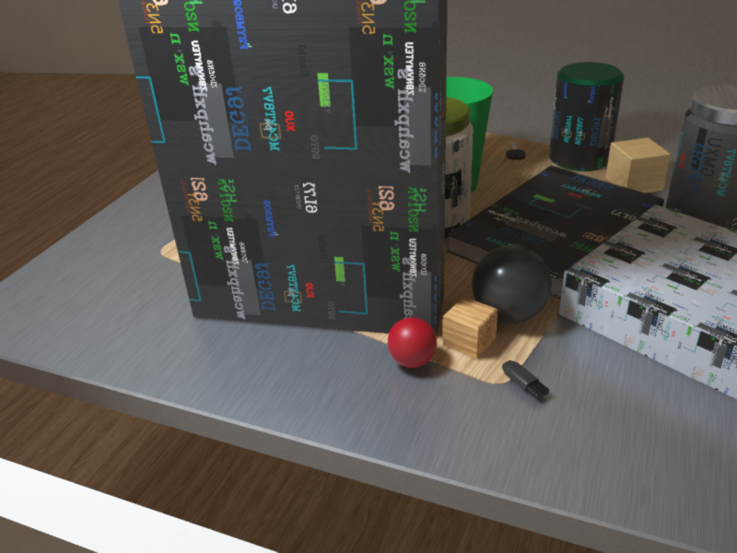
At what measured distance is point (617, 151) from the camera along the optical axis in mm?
787

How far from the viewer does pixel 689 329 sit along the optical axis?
0.529 metres

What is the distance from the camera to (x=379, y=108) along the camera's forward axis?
0.494m

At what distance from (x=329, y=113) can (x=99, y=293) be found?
12.64 inches

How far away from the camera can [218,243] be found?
1.929ft

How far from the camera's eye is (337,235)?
560 millimetres

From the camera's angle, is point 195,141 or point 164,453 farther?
point 164,453

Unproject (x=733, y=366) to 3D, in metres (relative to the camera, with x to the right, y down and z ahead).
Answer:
(0.266, 0.065, 0.515)

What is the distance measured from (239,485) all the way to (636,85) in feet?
3.427

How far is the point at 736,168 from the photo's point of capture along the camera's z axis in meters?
0.638

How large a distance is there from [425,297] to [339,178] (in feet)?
0.402

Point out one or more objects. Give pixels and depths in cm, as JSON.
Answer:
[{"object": "block", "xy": [470, 327], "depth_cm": 56.1}, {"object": "key", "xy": [515, 153], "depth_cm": 88.4}, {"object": "plug", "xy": [524, 379], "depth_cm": 54.0}, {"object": "can", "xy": [585, 115], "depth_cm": 80.0}]

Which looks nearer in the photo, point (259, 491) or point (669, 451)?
point (669, 451)

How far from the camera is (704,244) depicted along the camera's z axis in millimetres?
616

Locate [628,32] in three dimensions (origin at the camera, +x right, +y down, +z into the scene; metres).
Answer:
(0.476, -0.446, 1.296)

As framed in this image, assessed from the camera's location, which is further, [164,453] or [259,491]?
[164,453]

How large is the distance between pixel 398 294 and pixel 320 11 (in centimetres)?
22.9

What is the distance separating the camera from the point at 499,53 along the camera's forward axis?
1.231m
